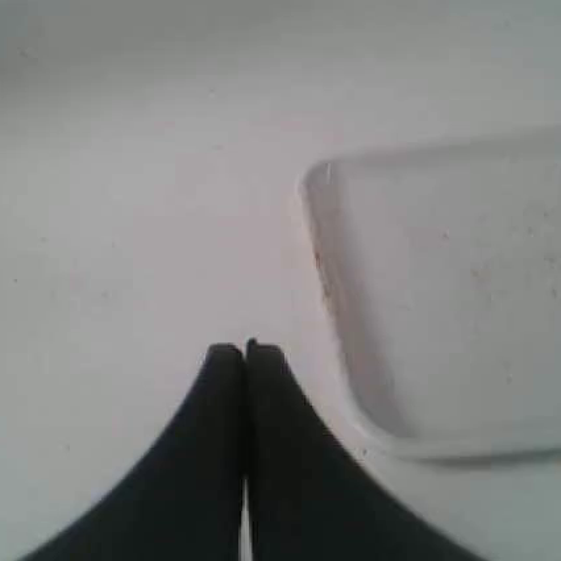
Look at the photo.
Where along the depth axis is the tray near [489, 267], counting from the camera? 32 centimeters
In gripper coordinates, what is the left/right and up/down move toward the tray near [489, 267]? right by 12 centimeters; down by 6 centimeters
